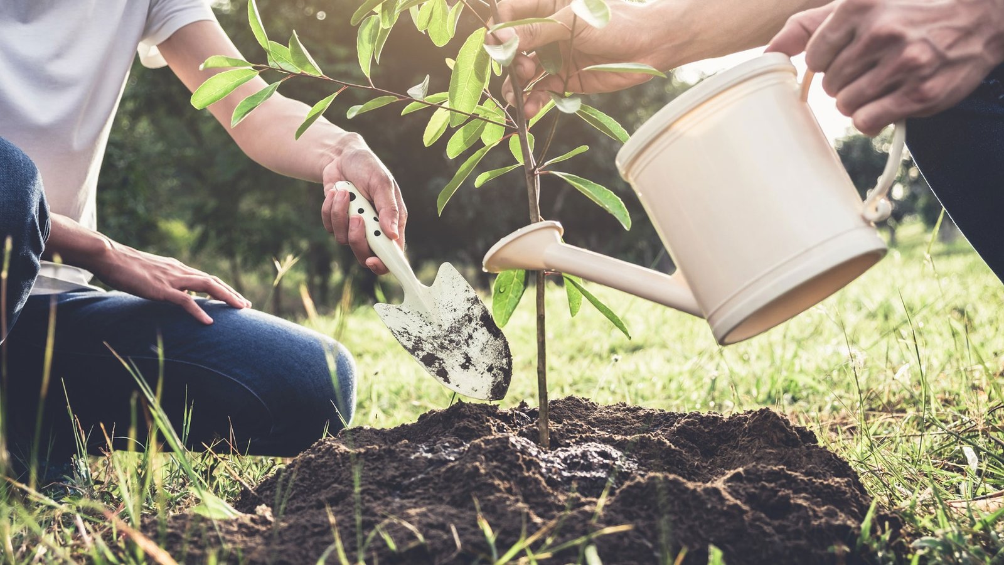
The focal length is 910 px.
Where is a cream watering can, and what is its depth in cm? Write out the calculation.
Pixel: (734, 207)
Endpoints: (484, 267), (897, 165)
Span in pixels = √((897 − 484)² + (267 − 165)²) = 425 px
Actual span ≈ 33.3 cm
Distance from the camera = focal length × actual span ÷ span in pixels = 910 × 33.3 ÷ 425 = 71.3 cm
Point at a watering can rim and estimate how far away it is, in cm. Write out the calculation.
Pixel: (694, 102)
Endpoints: (615, 160), (782, 53)
Span in pixels = √((782 − 615)² + (160 − 53)²) = 198 px
Actual span ≈ 15.5 cm
Distance from the camera = focal length × actual span ÷ span in pixels = 910 × 15.5 ÷ 198 = 71.2 cm
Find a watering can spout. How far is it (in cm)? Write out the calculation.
Pixel: (587, 265)
Endpoints: (496, 243), (703, 314)
Span in pixels = √((703 − 496)² + (314 − 243)²) = 219 px
Actual span ≈ 18.8 cm
Distance from the camera = focal length × actual span ÷ span in pixels = 910 × 18.8 ÷ 219 = 78.1 cm
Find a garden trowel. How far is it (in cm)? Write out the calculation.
Pixel: (440, 319)
Endpoints: (336, 186), (502, 397)
Span in pixels = √((502 − 336)² + (397 − 186)²) = 268 px
Actual span ≈ 29.1 cm
Distance from the camera = focal length × actual span ÷ span in pixels = 910 × 29.1 ÷ 268 = 98.8 cm
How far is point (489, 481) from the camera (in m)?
0.740
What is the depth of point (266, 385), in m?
1.132
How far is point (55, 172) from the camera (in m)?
1.165
